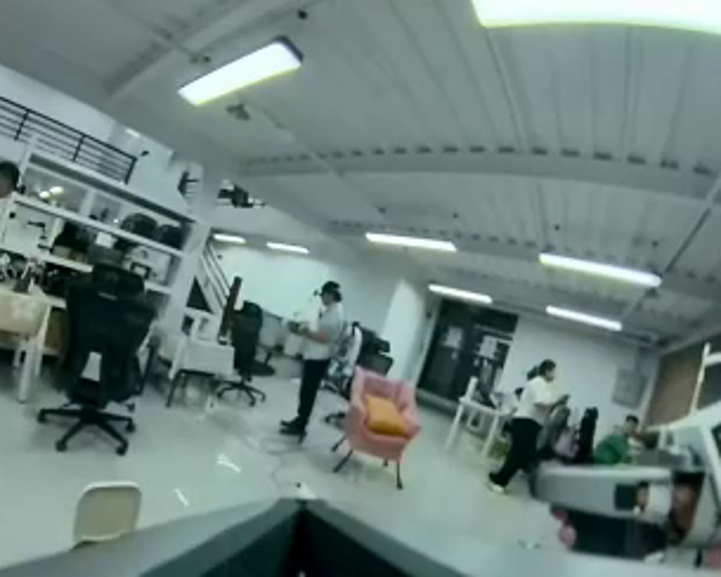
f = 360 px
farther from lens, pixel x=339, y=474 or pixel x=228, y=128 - pixel x=228, y=128
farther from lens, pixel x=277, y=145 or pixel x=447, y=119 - pixel x=277, y=145
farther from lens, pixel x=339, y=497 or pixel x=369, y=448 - pixel x=369, y=448
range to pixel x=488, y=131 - 2.7 meters
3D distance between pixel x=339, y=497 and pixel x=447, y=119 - 2.9 meters
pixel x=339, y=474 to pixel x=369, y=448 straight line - 0.3 meters
